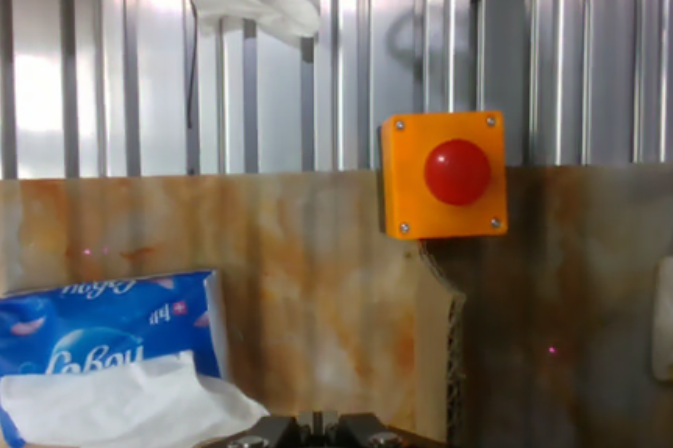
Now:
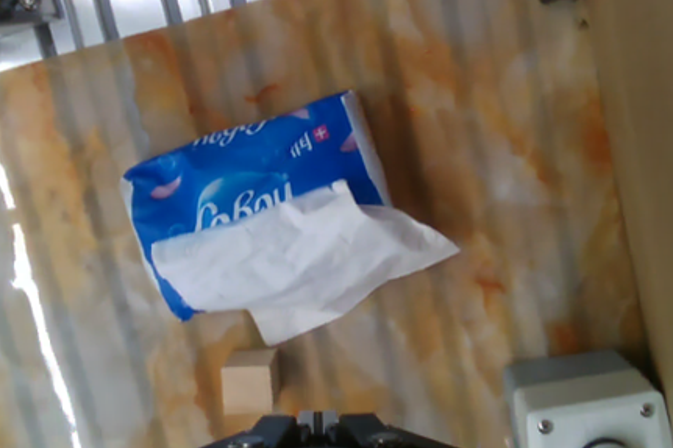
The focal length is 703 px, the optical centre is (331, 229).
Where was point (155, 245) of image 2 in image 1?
[4, 379]
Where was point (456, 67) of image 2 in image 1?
[306, 267]
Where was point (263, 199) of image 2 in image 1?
[115, 356]
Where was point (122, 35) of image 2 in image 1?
[20, 176]
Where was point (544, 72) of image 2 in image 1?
[374, 286]
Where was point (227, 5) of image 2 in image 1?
[123, 171]
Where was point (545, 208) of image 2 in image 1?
[357, 396]
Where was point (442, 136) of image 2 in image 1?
[284, 320]
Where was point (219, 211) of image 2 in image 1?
[72, 360]
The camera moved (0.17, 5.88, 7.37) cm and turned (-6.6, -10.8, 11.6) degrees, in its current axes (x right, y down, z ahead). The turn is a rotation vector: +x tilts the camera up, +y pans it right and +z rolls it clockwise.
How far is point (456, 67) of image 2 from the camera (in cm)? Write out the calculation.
In image 1: (306, 267)
Lens distortion: small
Corrected for the turn = (306, 267) rotated by (6.6, 10.8, -11.6) degrees = (439, 177)
Disparity in y = 177 - 67 = 110 px
Pixels from centre = 177 - 229 = -52 px
Depth = (focal length · move down - pixels from centre · move ahead) / disparity = (703 · 5.88 - (-52) · 7.37) / 110 = (4133.64 - (-383.24)) / 110 = 4516.88 / 110 = 41.1 cm
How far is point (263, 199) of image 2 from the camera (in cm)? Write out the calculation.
In image 1: (115, 356)
Lens distortion: small
Corrected for the turn = (115, 356) rotated by (6.6, 10.8, -11.6) degrees = (275, 297)
Disparity in y = 297 - 199 = 98 px
Pixels from centre = 297 - 229 = 68 px
Depth = (focal length · move down - pixels from centre · move ahead) / disparity = (703 · 5.88 - 68 · 7.37) / 98 = (4133.64 - 501.16) / 98 = 3632.48 / 98 = 37.1 cm
